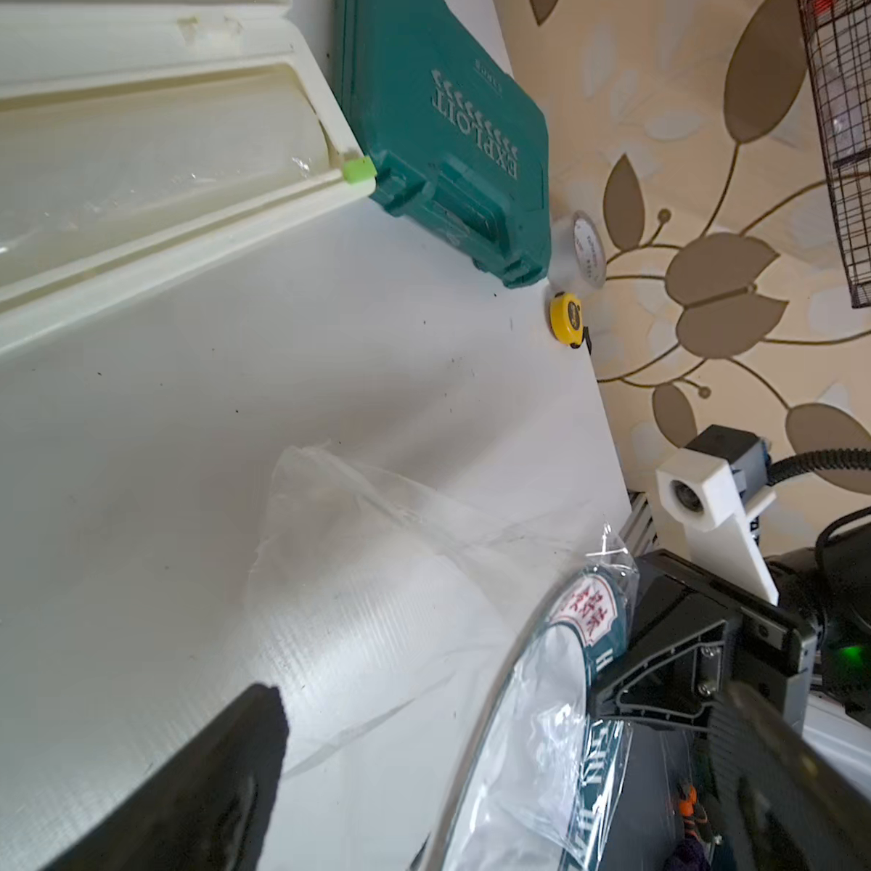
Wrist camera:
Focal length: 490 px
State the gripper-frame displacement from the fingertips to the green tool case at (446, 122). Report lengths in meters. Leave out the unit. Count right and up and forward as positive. (-0.044, 0.122, 0.416)
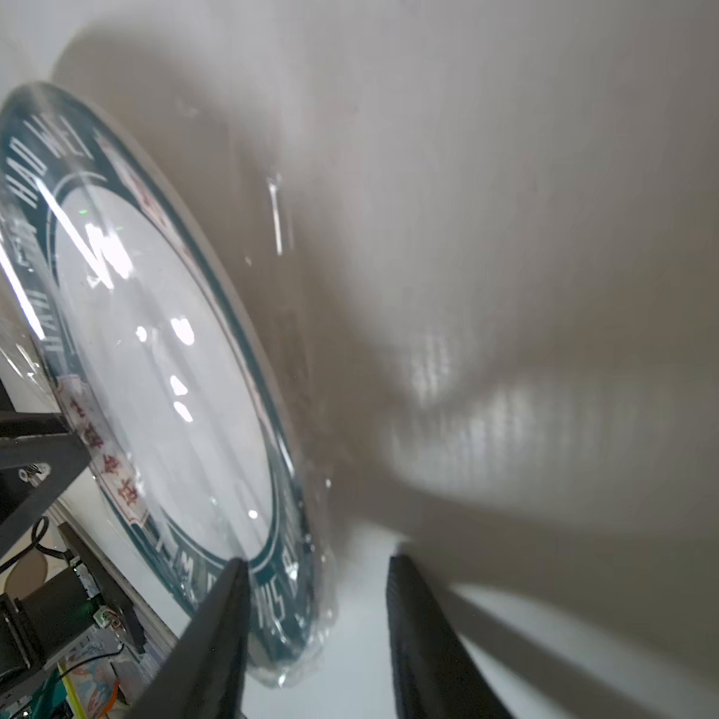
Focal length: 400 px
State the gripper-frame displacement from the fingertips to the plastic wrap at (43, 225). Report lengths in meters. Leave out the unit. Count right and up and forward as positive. (-0.092, 0.063, 0.077)
